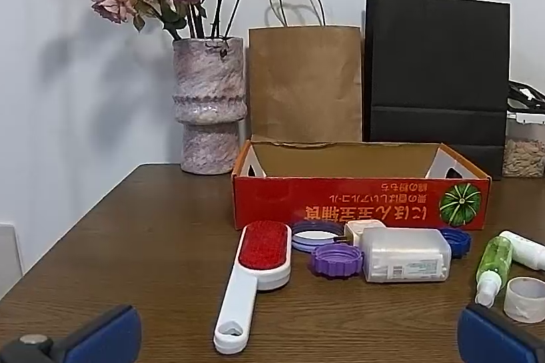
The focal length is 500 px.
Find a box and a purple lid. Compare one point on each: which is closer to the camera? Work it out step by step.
Box: at (397, 184), depth ≈ 60.7 cm
Purple lid: at (334, 260), depth ≈ 49.3 cm
Depths: 49.3 < 60.7
Closer to the camera: purple lid
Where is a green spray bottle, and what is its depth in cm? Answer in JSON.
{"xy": [494, 269], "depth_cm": 46.2}
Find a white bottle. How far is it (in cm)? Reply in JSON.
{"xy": [530, 254], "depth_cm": 50.6}
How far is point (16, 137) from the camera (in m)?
0.966
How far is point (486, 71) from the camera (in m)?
0.829
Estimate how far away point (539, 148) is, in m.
0.881
